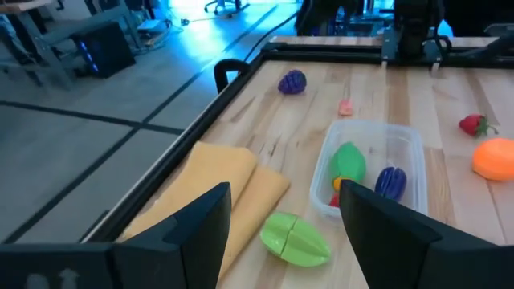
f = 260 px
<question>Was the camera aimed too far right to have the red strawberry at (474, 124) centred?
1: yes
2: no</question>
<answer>2</answer>
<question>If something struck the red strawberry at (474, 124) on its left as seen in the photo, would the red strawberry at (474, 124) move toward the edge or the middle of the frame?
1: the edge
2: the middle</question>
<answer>1</answer>
